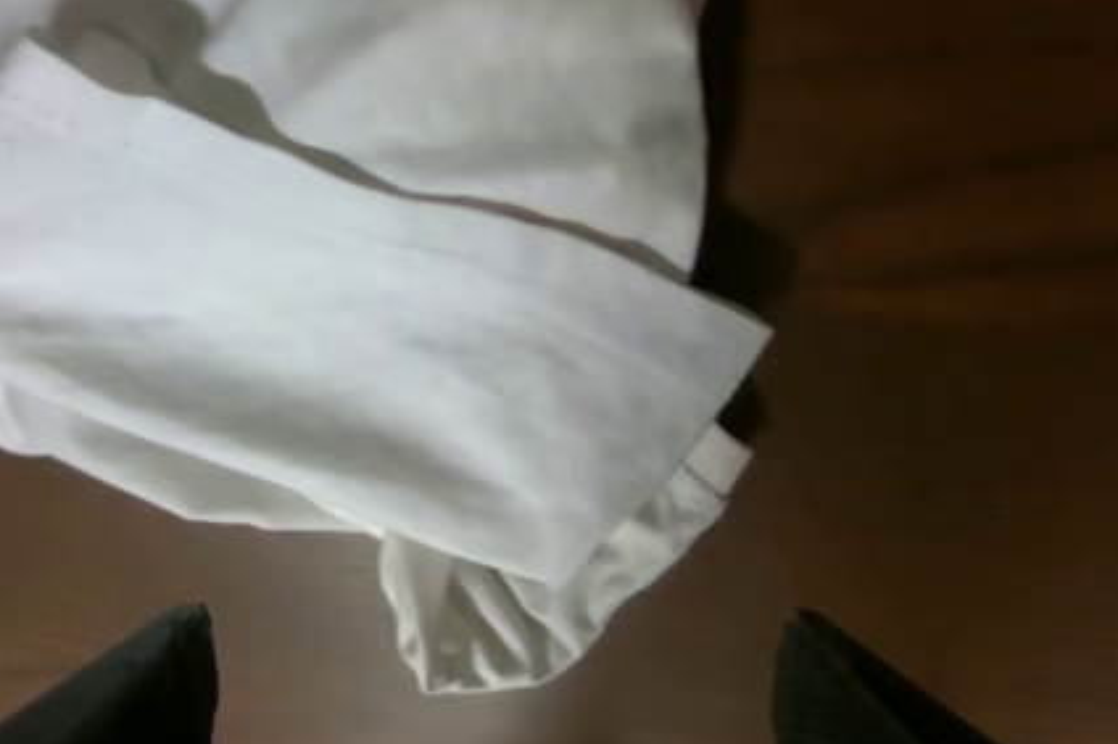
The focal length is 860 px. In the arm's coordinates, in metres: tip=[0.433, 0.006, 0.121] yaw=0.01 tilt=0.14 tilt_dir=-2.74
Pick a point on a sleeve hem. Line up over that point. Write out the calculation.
Sleeve hem: at (473, 230)
Going straight down, the gripper lands at: (564, 274)
Gap right in the picture ≈ -0.022 m
Gap up in the picture ≈ 0.009 m
Picture right, in the arm's axes = (cos(yaw), sin(yaw)) = (cos(0.01), sin(0.01)) = (1.000, 0.010)
Picture up, in the arm's axes = (-sin(yaw), cos(yaw)) = (-0.010, 1.000)
Move = gap right × picture right + gap up × picture up = -0.022 × (1.000, 0.010) + 0.009 × (-0.010, 1.000) = (-0.022, 0.009) m
Target = tip + move = (0.433, 0.006) + (-0.022, 0.009) = (0.411, 0.015) m
Distance to move = √((-0.022)² + 0.009²) = 0.024 m
Lined up to begin with (within 0.02 m)? 0.024 ≥ 0.02, so no
